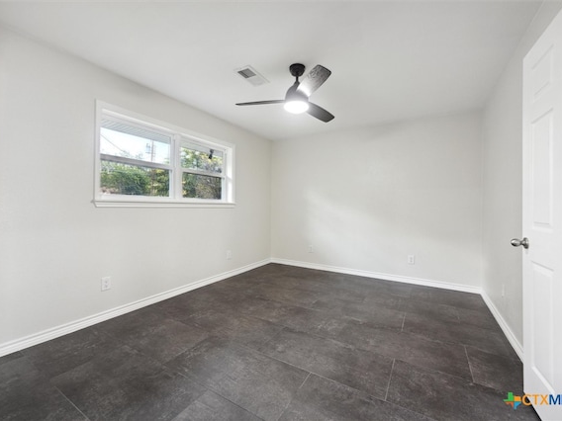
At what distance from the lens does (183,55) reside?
2.18 m

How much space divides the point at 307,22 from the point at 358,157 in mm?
2673

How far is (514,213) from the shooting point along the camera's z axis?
2.18 metres

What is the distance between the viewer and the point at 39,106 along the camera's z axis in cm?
196

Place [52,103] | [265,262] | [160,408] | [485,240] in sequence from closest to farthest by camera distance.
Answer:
1. [160,408]
2. [52,103]
3. [485,240]
4. [265,262]

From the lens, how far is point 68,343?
196 centimetres

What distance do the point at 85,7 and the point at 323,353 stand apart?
3037 millimetres

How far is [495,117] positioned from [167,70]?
3484 millimetres

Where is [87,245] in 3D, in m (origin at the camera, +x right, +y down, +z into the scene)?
(-1.83, 0.33, 2.26)

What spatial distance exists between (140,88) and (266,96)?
143 centimetres

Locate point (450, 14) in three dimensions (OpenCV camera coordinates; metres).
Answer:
(1.17, -1.36, 1.75)

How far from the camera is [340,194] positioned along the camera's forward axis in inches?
171

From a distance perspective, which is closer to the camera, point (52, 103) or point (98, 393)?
point (98, 393)

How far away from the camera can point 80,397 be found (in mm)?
1419

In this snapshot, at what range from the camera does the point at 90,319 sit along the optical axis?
2.27 meters

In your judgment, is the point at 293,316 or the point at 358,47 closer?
the point at 358,47

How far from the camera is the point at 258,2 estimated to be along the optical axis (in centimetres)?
163

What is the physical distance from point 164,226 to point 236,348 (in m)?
1.73

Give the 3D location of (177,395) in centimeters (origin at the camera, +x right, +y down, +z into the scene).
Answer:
(-62, 112, 146)

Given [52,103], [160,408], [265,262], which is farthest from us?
[265,262]

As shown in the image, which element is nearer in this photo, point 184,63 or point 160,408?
point 160,408

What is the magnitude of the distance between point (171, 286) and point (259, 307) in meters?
1.17

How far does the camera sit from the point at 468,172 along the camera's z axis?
347cm
